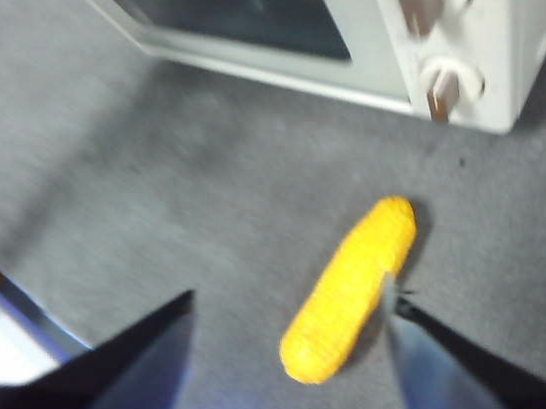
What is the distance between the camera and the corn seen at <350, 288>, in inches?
Around 11.0 in.
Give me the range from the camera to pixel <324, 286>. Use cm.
Around 28.8 cm.
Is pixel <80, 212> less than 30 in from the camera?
Yes.
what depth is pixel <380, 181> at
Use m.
Around 0.332 m.
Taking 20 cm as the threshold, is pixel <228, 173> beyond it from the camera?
Yes.
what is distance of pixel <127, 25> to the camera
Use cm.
Around 42.0 cm.
